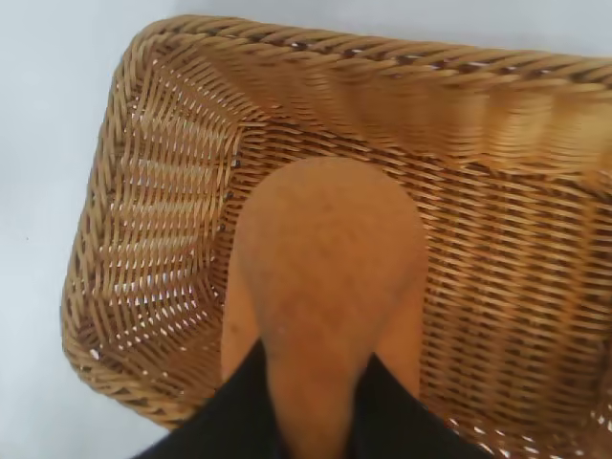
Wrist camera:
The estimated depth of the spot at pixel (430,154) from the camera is 25.6 cm.
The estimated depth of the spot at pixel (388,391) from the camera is 8.3 cm.
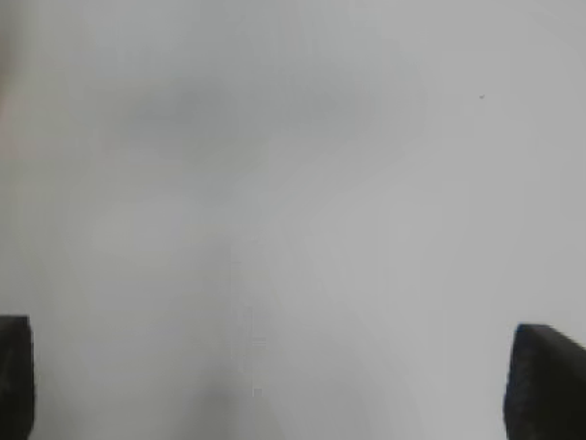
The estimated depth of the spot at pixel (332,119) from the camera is 40.2 cm.
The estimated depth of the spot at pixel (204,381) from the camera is 34.7 cm.
